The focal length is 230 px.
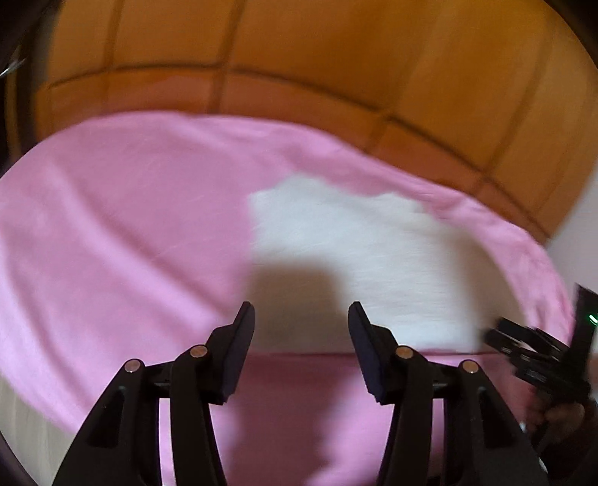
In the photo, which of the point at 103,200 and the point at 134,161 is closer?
the point at 103,200

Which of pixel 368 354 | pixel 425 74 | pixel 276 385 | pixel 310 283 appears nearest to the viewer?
pixel 368 354

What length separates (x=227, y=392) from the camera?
65 mm

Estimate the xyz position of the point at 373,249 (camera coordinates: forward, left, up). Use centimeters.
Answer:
(24.9, -8.3, -0.7)

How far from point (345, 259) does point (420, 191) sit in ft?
1.306

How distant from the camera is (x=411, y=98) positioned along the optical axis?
40.8 cm

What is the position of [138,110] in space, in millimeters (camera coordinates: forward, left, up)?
(438, 433, 358)

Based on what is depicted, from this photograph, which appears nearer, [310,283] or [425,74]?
[310,283]

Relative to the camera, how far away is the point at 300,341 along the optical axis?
0.168 meters

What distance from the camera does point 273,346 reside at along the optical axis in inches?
6.39

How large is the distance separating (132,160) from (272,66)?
338 mm

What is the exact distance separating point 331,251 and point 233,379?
0.575 ft

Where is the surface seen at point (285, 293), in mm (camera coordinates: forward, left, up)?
(193, 11, -43)

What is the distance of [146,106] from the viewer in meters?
0.433

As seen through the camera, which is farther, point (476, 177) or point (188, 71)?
point (476, 177)

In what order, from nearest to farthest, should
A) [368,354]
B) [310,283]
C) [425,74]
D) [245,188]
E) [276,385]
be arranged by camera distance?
1. [368,354]
2. [276,385]
3. [310,283]
4. [245,188]
5. [425,74]

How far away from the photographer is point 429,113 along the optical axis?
426 mm

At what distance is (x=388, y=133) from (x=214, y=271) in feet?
1.622

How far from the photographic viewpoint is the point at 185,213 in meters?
0.241

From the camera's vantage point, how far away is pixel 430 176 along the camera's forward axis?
549 mm

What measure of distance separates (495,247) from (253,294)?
0.662 metres

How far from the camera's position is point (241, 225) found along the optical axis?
25.2 centimetres

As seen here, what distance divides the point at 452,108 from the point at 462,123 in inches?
2.09
